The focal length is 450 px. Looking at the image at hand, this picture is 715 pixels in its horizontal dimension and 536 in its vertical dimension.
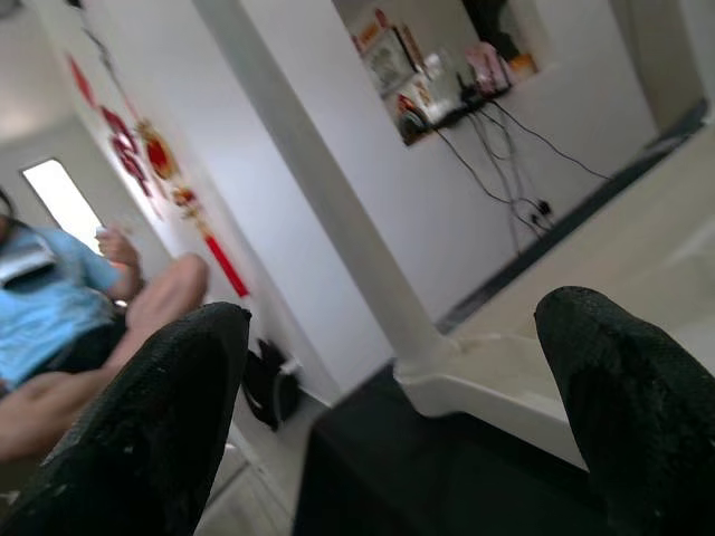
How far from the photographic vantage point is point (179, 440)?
7.0cm

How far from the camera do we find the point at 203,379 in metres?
0.074

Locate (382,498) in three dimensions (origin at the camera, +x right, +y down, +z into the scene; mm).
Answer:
(20, 181, 342)

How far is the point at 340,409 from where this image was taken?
493mm

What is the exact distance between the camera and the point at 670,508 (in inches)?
2.41

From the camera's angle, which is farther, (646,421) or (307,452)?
(307,452)

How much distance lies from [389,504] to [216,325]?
0.307 m

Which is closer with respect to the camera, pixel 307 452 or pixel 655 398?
pixel 655 398

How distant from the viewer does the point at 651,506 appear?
6.4 cm

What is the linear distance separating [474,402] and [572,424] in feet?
0.859

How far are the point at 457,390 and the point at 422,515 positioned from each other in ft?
0.299

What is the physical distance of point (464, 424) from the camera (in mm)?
360

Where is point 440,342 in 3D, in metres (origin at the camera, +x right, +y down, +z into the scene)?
(0.073, 0.070, 0.392)

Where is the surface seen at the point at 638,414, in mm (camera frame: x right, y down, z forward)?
(41, 23, 66)

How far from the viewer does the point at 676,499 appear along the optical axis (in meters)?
0.060

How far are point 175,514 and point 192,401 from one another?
1.7 centimetres

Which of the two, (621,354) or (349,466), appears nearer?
(621,354)

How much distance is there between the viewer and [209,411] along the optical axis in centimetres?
7.7

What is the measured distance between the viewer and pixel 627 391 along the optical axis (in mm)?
68

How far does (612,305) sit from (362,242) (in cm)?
29.3
